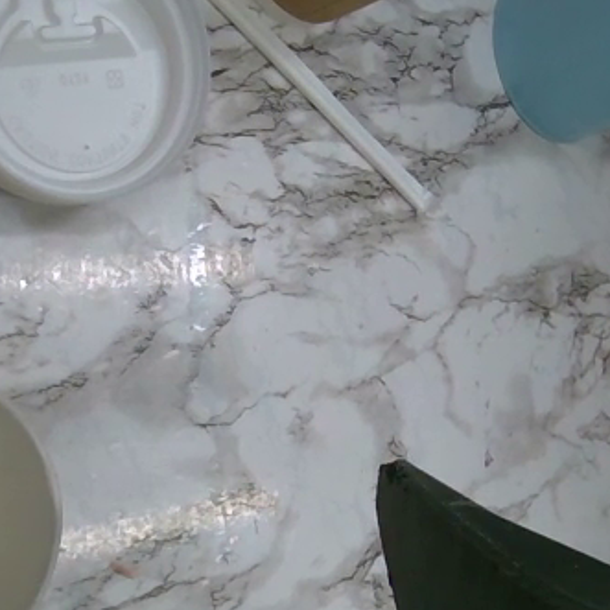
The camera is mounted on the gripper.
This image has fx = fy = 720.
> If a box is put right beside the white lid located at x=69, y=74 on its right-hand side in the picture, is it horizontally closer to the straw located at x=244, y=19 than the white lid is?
yes
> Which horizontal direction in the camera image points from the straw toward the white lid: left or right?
left
